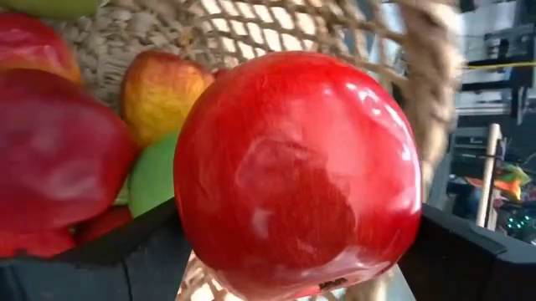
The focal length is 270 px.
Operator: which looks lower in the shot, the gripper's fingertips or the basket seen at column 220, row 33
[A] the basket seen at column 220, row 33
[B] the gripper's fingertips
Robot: B
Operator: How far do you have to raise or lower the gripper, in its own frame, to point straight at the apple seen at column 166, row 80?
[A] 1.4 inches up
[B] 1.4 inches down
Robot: A
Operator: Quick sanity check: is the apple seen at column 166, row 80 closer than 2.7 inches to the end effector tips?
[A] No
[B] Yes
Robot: A
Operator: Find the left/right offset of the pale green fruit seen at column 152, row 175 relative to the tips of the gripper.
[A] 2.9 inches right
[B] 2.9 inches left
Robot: B
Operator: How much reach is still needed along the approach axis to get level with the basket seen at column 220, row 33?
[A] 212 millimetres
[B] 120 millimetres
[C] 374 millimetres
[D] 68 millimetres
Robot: A
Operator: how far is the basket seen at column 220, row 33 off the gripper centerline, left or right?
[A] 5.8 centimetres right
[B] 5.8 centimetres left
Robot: B
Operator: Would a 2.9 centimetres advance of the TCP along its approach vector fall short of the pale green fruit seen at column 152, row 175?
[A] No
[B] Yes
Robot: B
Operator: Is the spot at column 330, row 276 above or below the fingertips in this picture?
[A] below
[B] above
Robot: A
